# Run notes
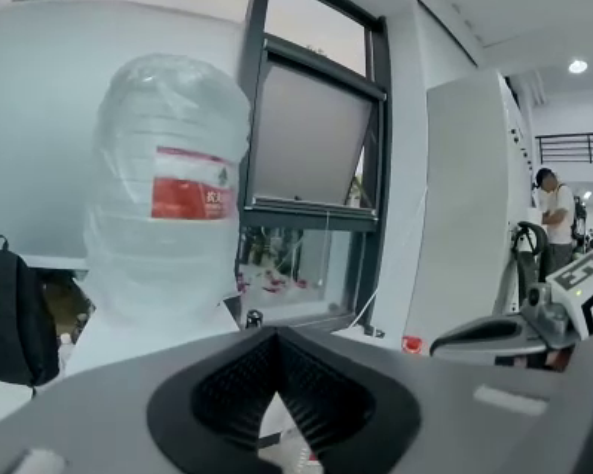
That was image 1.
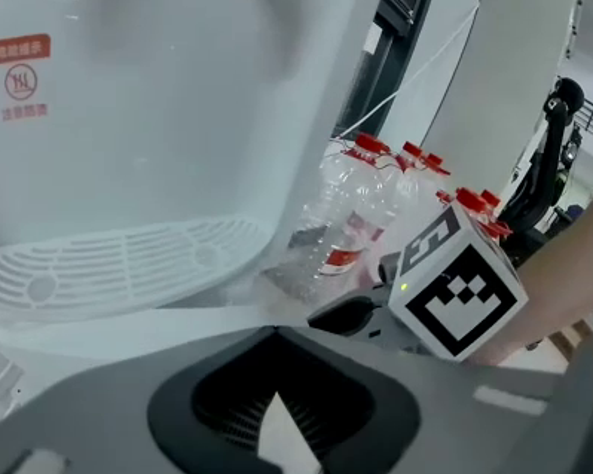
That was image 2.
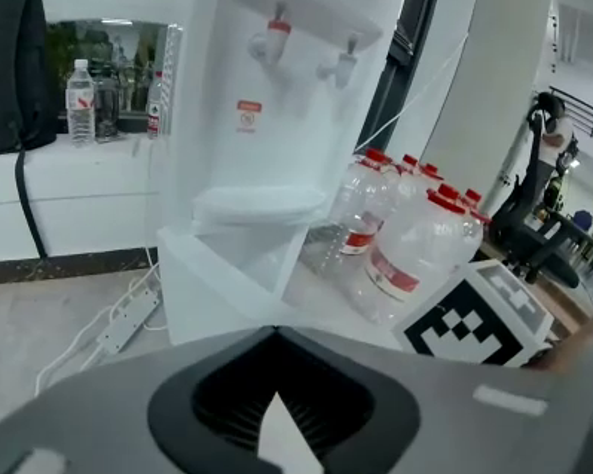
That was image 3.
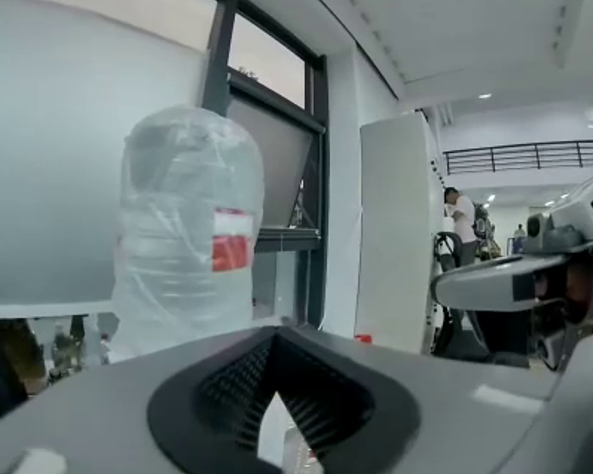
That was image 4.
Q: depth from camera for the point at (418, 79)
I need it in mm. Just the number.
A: 2194
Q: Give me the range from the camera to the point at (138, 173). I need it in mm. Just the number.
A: 265
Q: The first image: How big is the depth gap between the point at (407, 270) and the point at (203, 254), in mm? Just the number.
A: 896
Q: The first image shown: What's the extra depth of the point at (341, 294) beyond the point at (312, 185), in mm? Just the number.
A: 398
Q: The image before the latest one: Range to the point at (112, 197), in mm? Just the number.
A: 470
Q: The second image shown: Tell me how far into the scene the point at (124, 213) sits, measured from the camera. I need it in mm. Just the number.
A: 130
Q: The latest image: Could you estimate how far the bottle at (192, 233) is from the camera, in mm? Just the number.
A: 295
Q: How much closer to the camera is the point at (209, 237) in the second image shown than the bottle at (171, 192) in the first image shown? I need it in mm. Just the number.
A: 98
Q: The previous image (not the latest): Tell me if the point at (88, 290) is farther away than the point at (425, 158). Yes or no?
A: no
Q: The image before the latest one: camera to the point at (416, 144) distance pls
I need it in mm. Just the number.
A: 1215
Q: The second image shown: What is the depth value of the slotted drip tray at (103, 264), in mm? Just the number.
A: 116
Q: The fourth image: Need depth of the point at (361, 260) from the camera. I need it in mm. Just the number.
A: 1436
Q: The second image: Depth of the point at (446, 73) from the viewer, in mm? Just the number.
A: 800
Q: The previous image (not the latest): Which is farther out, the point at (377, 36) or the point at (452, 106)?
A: point at (452, 106)
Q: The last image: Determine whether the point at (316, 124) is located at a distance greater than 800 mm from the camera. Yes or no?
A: yes
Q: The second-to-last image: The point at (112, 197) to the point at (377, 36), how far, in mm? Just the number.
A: 677
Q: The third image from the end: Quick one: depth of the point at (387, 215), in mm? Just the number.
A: 609
